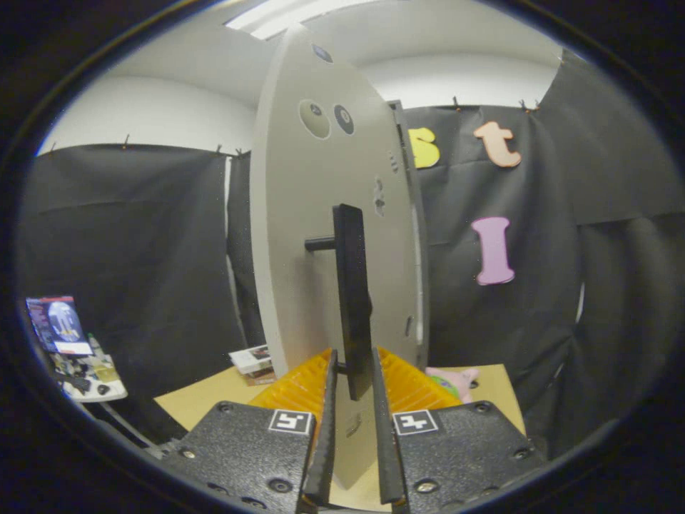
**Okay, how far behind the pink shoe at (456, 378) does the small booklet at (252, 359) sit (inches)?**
9.5 inches

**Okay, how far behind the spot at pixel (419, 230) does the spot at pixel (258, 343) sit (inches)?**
31.2 inches

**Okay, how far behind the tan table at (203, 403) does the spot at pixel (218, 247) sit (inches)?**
26.6 inches

